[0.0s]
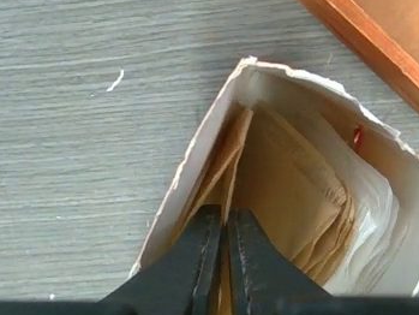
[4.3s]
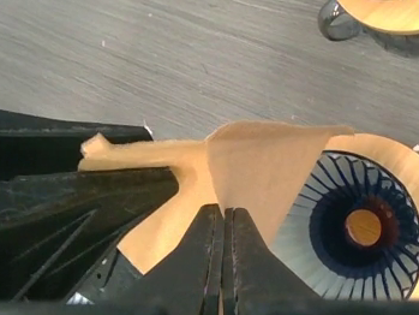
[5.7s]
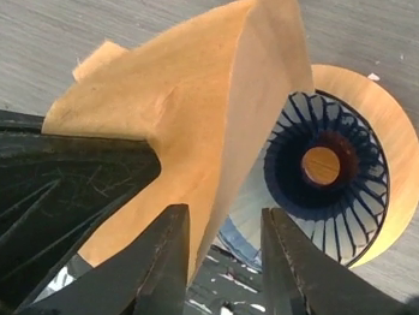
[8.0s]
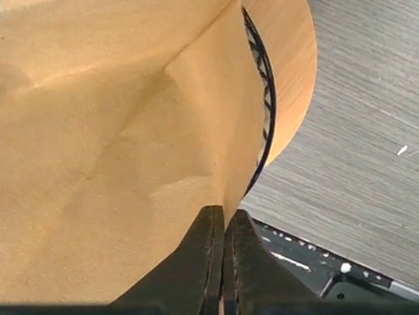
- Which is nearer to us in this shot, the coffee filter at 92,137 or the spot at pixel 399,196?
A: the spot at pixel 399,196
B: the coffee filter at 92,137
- B
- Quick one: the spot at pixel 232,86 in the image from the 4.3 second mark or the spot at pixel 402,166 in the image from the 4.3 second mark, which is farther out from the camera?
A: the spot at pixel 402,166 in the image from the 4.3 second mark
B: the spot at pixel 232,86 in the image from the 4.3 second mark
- B
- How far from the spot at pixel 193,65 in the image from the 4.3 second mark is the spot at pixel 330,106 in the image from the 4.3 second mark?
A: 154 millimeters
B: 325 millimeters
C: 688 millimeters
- A
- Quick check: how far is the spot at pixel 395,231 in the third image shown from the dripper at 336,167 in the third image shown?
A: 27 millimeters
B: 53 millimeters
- B
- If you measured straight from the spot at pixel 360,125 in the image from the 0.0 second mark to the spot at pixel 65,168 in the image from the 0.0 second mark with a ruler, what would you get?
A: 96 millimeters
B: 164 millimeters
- B
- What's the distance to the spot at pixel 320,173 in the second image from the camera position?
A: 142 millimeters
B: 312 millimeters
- B
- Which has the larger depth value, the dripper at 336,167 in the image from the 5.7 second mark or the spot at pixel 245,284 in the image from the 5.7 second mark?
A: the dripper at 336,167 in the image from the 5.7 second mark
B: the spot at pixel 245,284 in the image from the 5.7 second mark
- B
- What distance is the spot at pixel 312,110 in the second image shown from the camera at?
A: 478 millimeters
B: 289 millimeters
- A
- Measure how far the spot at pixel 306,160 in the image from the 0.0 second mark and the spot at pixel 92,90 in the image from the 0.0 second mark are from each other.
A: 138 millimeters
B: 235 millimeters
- A
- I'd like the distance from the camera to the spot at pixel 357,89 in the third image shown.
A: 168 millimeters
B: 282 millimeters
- B
